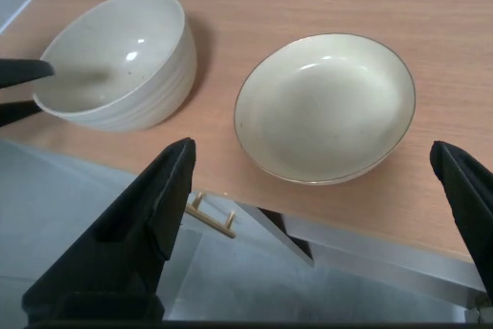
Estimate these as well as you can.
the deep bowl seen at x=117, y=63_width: 14.8 cm.
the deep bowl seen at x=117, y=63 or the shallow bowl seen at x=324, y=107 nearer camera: The shallow bowl.
